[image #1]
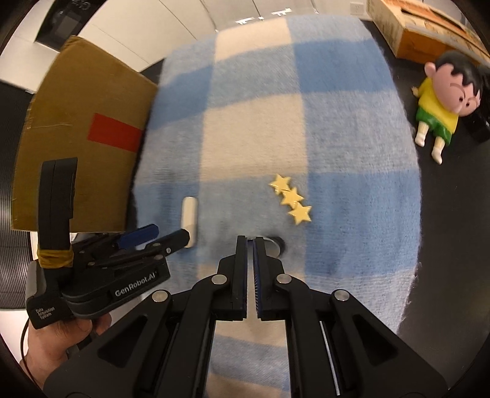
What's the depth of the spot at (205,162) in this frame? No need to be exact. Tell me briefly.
About 23cm from the camera.
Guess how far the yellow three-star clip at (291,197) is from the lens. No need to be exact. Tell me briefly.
Roughly 18cm from the viewpoint.
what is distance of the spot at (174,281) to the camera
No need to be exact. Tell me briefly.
Its depth is about 23cm.
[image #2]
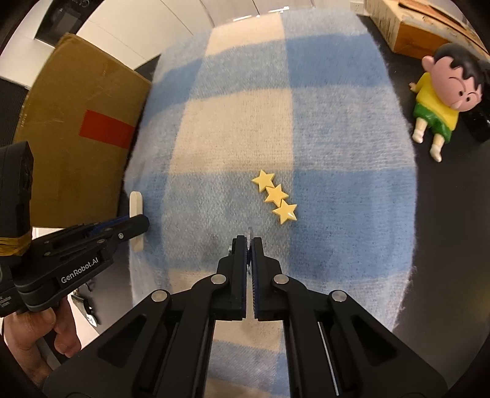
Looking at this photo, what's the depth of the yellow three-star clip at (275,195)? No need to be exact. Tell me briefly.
Maybe 18cm.
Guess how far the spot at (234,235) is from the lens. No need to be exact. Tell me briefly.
The depth is 20cm.
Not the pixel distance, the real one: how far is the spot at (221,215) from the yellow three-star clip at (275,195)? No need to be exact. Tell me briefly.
Looks like 6cm.
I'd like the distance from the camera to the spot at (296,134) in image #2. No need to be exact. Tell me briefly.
18cm.
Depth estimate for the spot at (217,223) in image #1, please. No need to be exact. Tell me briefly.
Estimated at 22cm.
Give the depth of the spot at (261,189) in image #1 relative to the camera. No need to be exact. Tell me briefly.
About 20cm from the camera.
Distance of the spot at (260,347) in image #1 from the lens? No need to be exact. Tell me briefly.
It's about 18cm away.
